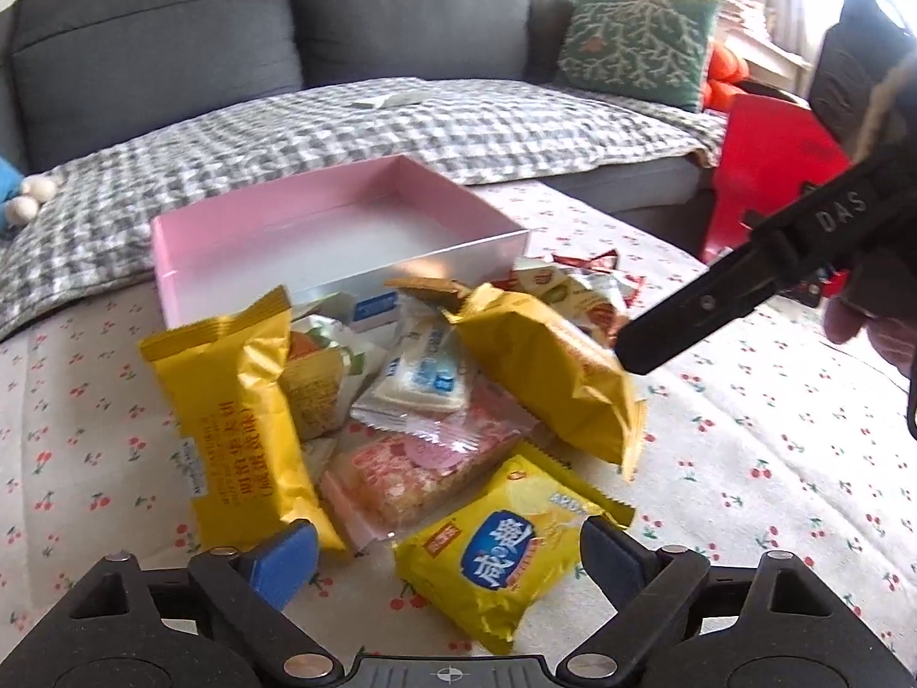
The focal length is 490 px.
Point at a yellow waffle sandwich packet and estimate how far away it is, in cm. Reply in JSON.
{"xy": [548, 375], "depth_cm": 22.2}
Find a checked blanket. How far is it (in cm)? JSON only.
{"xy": [334, 129], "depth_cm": 46.4}
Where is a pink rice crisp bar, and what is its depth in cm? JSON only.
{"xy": [411, 471], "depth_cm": 19.9}
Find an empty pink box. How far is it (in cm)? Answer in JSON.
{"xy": [204, 245], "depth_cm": 37.7}
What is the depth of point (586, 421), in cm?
21.8
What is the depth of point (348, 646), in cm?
17.4
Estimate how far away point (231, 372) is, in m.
0.168
